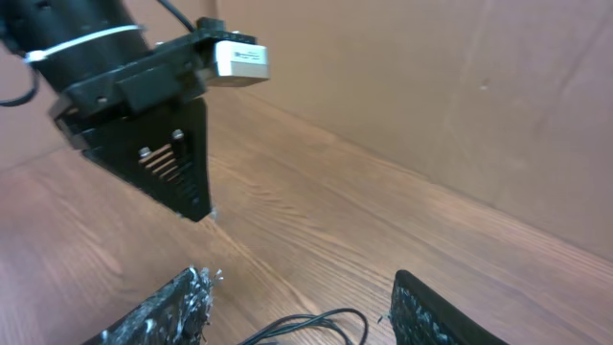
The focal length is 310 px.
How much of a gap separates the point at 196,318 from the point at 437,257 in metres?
0.519

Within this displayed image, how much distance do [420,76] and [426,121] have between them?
8.9 centimetres

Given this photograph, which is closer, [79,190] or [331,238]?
[331,238]

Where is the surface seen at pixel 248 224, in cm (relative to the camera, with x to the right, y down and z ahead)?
(-10.3, 10.0, 58.2)

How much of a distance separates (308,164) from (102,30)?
0.571 meters

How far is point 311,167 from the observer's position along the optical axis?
703 mm

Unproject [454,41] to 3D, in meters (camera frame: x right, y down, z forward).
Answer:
(0.248, -0.213, 0.507)

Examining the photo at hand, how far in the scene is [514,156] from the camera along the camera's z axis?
53.2 centimetres

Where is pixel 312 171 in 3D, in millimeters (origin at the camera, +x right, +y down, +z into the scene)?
(20, 0, 694)

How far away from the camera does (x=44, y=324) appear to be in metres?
0.451

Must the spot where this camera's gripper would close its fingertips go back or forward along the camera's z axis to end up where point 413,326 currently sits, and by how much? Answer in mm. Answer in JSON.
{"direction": "back", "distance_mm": 17}

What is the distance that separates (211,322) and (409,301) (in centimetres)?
44.3

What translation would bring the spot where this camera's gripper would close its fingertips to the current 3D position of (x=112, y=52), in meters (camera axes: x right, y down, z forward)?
(-0.097, -0.096, 0.062)

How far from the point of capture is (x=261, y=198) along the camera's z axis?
633 mm

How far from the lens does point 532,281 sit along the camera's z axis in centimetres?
48.4

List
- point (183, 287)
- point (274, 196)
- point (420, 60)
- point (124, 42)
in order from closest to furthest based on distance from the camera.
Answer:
point (183, 287) → point (124, 42) → point (420, 60) → point (274, 196)

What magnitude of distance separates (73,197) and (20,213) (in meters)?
0.094

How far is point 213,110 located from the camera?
2.959 feet

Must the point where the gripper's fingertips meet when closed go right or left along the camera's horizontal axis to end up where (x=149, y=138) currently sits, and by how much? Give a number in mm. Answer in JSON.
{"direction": "left", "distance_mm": 85}

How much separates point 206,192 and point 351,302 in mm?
344

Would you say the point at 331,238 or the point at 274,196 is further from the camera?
the point at 274,196

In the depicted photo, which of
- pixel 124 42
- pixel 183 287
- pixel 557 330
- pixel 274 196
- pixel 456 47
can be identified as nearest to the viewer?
pixel 183 287

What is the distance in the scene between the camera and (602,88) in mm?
414

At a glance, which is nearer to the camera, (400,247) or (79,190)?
(400,247)

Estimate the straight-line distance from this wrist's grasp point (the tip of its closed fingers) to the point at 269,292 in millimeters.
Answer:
418

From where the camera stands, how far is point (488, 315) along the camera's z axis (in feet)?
1.463

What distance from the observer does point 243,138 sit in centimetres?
79.4
